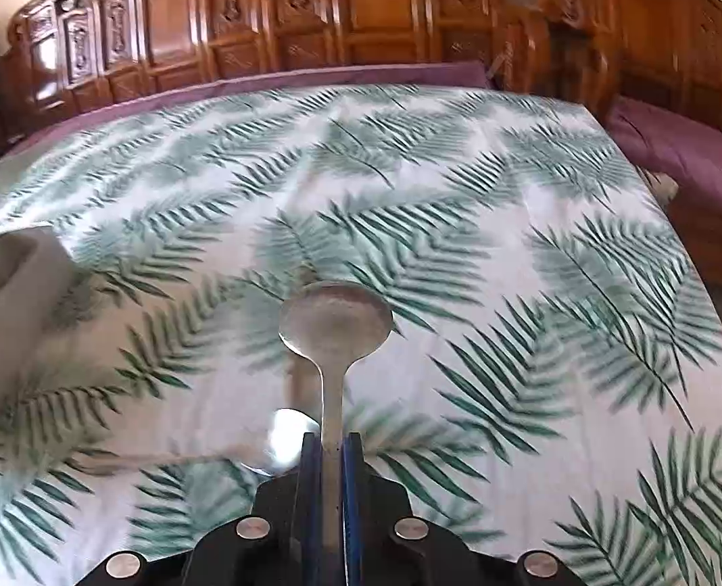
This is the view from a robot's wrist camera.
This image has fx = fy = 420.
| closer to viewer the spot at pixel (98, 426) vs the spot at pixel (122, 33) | spot at pixel (98, 426) |
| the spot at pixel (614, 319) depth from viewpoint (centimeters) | 23.6 |
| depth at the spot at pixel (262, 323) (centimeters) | 25.1 |
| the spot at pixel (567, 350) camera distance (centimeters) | 22.1 |
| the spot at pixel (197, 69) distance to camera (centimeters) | 118.3 |
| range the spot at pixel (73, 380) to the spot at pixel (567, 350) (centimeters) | 31.5 |
